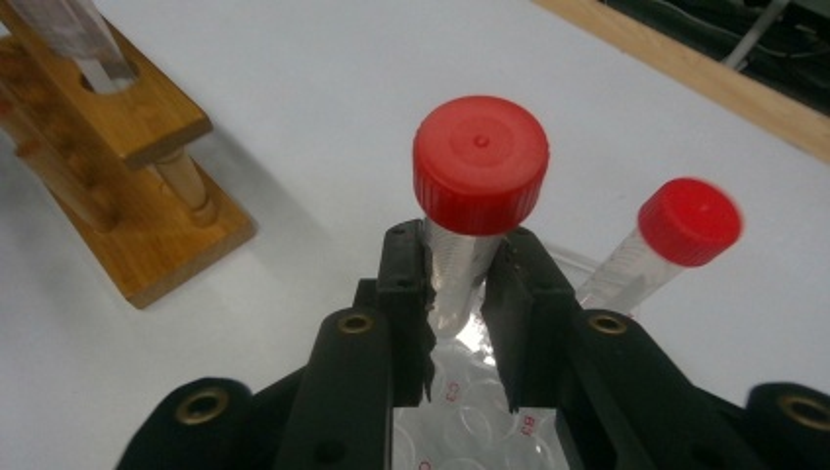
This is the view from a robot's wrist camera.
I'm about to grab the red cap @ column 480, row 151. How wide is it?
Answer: 16 millimeters
